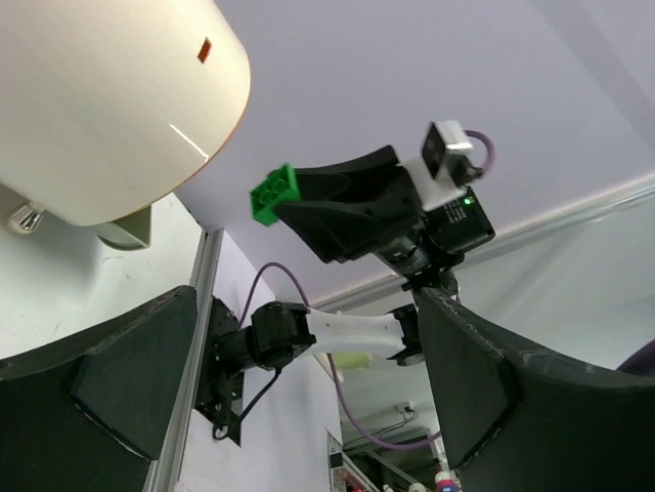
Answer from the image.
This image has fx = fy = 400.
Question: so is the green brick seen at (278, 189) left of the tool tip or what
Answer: yes

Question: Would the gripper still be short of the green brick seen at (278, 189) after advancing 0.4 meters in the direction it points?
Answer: no

